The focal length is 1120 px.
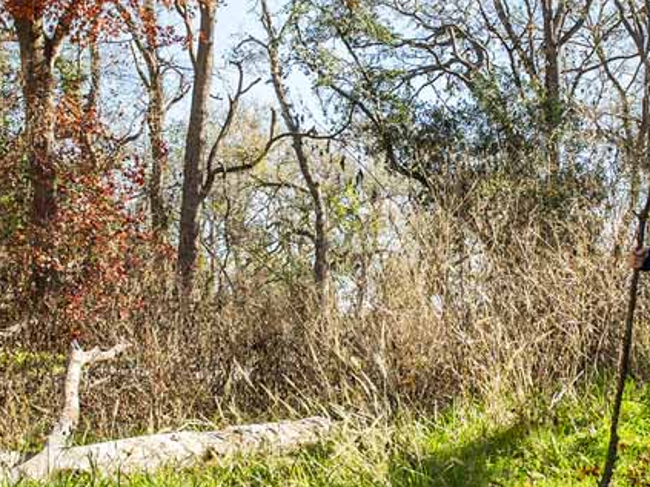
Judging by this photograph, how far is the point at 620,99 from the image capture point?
84.6ft

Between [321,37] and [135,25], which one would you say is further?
[321,37]

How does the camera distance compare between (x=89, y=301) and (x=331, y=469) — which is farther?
(x=89, y=301)

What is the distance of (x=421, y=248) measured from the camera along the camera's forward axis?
9433 millimetres

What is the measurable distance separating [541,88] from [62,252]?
8.54 m

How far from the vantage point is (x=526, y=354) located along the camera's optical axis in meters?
8.23

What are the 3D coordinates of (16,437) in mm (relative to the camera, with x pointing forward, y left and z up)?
(8405, 2305, -1453)

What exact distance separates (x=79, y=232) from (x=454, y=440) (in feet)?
26.0

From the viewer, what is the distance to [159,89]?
22603 millimetres

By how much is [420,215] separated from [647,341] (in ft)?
7.39

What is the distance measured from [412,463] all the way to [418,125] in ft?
39.3

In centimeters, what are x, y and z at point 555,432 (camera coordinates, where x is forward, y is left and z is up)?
(712, -150, -123)

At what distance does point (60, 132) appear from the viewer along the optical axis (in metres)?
14.3

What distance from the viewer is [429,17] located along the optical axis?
23.0 meters

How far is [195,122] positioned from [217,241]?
313 inches

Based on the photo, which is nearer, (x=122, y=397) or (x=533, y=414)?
(x=533, y=414)

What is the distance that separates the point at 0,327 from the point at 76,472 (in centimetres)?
691

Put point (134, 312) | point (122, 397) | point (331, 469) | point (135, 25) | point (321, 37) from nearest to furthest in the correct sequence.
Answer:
point (331, 469) < point (122, 397) < point (134, 312) < point (135, 25) < point (321, 37)

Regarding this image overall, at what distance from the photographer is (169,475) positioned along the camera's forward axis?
6.66 metres

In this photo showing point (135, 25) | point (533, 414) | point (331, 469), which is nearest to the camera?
point (331, 469)

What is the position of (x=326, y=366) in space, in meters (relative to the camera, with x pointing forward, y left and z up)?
(9.75, -0.02, -1.08)

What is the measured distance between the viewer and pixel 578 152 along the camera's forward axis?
16.4 metres

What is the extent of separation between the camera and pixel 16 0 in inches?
609
